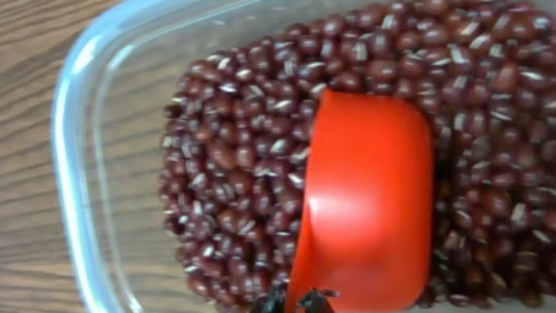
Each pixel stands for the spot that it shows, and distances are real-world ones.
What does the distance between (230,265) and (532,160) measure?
91 mm

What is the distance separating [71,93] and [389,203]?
0.097 m

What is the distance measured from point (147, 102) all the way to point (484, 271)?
0.535 ft

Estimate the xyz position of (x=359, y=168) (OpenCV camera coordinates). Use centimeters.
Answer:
(1.9, 0.3, 11.1)

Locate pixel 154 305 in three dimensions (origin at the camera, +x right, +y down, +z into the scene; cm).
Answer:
(-5.9, 7.2, 23.4)

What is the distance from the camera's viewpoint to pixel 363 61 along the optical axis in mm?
132

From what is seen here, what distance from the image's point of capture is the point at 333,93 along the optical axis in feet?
0.428

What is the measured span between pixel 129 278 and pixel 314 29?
0.164m

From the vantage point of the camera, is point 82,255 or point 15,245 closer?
point 82,255

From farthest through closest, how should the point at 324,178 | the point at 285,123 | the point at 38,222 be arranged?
1. the point at 38,222
2. the point at 285,123
3. the point at 324,178

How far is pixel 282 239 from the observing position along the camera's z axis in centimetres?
13.7

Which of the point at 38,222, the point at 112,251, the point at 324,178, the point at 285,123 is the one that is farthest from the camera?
the point at 38,222

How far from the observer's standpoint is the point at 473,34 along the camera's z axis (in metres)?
0.122

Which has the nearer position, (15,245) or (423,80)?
(423,80)

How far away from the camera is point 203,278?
15.3 cm

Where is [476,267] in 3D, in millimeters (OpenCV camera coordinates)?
(54, 30, 124)

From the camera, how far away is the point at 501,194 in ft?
0.396

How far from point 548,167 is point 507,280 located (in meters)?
0.032

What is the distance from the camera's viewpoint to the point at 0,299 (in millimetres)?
284

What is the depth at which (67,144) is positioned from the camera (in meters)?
0.144

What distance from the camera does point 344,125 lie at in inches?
4.62
